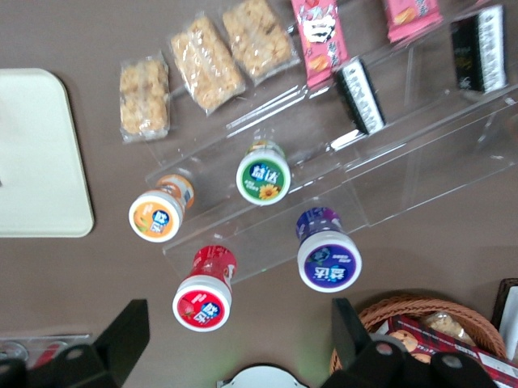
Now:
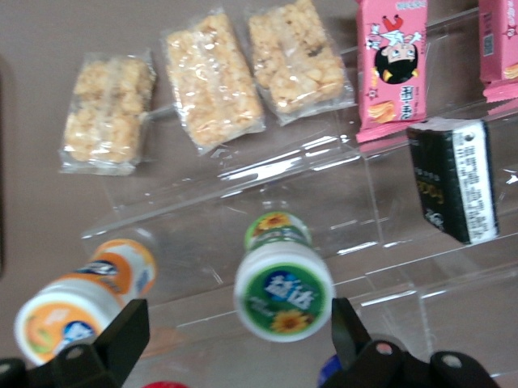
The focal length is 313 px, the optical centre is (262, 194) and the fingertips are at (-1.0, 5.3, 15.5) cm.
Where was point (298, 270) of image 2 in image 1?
[266, 161]
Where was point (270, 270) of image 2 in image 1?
[252, 163]
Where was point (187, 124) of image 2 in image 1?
[195, 96]
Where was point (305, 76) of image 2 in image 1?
[264, 48]
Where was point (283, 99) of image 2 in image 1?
[253, 67]
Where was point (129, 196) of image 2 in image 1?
[167, 152]
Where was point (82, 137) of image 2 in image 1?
[131, 117]
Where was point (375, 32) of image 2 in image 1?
[302, 10]
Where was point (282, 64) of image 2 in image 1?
[249, 43]
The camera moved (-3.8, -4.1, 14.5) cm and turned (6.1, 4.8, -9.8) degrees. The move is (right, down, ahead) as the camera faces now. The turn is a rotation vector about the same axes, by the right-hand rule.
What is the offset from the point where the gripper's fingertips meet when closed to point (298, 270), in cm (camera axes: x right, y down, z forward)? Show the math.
Same point in image 1: (266, 161)
Lens distortion: small
Corrected for the turn = (266, 161) rotated by (-6.1, -4.8, 9.8) degrees = (243, 193)
Shift in y = 193 − 270 = -77 px
Pixels from centre = 193 − 194 = -1 px
Depth = (focal length × move down − pixels from centre × move ahead) ÷ shift = (313 × (-4.1) − (-1) × 14.5) ÷ (-77) = (-1283.3 − (-14.5)) ÷ (-77) = -1268.8 ÷ (-77) = 16.5 cm
Right of the camera = (x − centre x) × depth ÷ focal length = (298 − 262) × 16.5 ÷ 313 = 1.9 cm
Down from the camera = (y − centre y) × depth ÷ focal length = (270 − 194) × 16.5 ÷ 313 = 4.0 cm
Offset = (right, down, depth) − fingertips = (1.9, 4.0, 16.5) − (-1.0, 5.3, 15.5) = (2.9, -1.3, 1.0) cm
Between the fingers? maybe
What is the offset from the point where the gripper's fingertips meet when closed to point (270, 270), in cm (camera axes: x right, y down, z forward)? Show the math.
Same point in image 1: (252, 163)
Lens distortion: small
Corrected for the turn = (252, 163) rotated by (-6.1, -4.8, 9.8) degrees = (228, 193)
Shift in y = 193 − 270 = -77 px
Pixels from centre = 193 − 194 = -1 px
Depth = (focal length × move down − pixels from centre × move ahead) ÷ shift = (313 × (-4.1) − (-1) × 14.5) ÷ (-77) = (-1283.3 − (-14.5)) ÷ (-77) = -1268.8 ÷ (-77) = 16.5 cm
Right of the camera = (x − centre x) × depth ÷ focal length = (270 − 262) × 16.5 ÷ 313 = 0.4 cm
Down from the camera = (y − centre y) × depth ÷ focal length = (270 − 194) × 16.5 ÷ 313 = 4.0 cm
Offset = (right, down, depth) − fingertips = (0.4, 4.0, 16.5) − (-1.0, 5.3, 15.5) = (1.4, -1.3, 1.0) cm
Between the fingers? maybe
